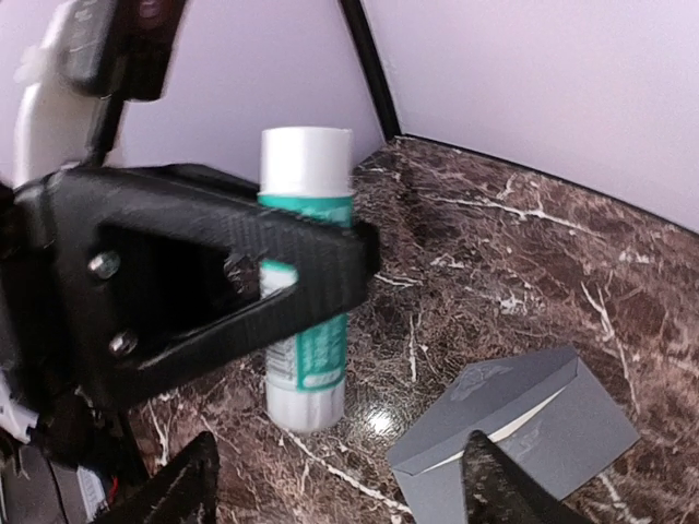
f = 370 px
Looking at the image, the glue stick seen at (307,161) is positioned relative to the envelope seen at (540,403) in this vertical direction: up.
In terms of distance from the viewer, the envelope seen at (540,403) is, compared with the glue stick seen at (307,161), farther.
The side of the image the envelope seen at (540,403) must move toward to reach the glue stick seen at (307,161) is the left.
